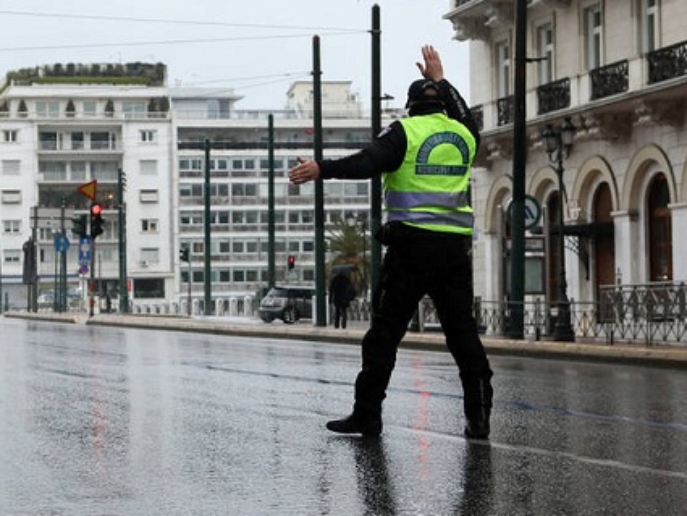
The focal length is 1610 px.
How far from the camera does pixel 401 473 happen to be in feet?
25.3

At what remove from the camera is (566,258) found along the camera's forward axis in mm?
41873

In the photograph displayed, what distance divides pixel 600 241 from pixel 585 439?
31.6 metres

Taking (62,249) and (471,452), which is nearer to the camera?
(471,452)

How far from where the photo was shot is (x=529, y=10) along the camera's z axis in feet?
142

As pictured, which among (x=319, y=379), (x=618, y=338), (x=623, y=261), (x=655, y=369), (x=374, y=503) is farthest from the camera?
(x=623, y=261)

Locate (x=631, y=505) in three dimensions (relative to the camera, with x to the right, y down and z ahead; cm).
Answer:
(117, 101, 672)

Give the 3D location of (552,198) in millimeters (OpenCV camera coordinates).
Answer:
(5409, -1556, 42780)

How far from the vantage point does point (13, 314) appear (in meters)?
54.4

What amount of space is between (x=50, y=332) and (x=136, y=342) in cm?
569

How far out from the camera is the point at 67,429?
9.92 meters

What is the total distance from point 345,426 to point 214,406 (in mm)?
2485

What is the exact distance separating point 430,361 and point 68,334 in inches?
505

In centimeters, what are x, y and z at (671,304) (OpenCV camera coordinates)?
(548, 79, 2770)

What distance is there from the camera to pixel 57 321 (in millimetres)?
46529

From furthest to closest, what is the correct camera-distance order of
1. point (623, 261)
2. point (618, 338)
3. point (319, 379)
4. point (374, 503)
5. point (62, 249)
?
point (62, 249) → point (623, 261) → point (618, 338) → point (319, 379) → point (374, 503)

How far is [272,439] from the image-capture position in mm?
9333

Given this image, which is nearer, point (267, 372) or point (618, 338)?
point (267, 372)

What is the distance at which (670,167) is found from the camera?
3607 cm

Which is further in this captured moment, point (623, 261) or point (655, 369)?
point (623, 261)

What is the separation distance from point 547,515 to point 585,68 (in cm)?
3438

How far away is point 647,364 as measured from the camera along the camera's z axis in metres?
22.4

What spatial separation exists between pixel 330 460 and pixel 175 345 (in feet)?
54.4
